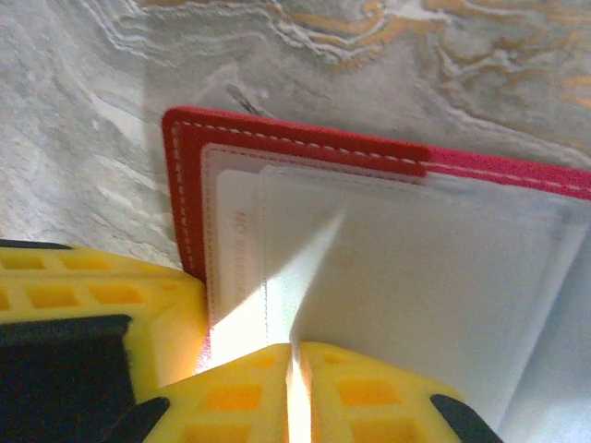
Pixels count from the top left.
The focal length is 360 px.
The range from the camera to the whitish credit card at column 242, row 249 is 87mm.
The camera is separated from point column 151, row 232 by 106mm.
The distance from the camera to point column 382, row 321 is 81mm.
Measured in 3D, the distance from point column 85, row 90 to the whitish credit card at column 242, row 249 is 61mm.
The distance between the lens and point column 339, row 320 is 85mm.
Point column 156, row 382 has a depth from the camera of 72mm.
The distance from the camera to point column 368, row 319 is 82mm.
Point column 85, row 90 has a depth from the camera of 96mm.
